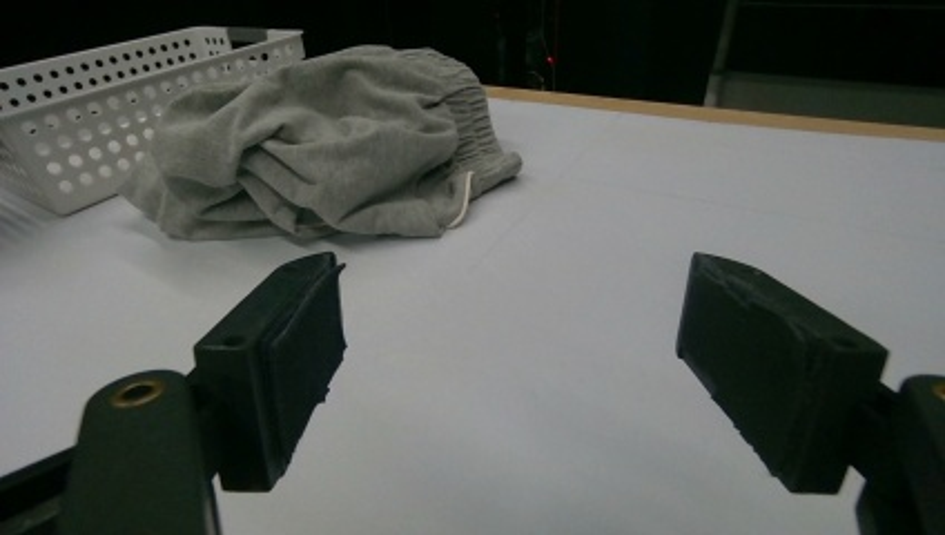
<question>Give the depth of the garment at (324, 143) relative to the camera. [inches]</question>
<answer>~11.1 in</answer>
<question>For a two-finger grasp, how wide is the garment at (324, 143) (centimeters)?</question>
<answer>~11.8 cm</answer>
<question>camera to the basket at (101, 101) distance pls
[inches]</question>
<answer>~14.9 in</answer>
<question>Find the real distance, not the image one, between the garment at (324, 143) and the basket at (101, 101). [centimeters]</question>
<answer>~23.3 cm</answer>
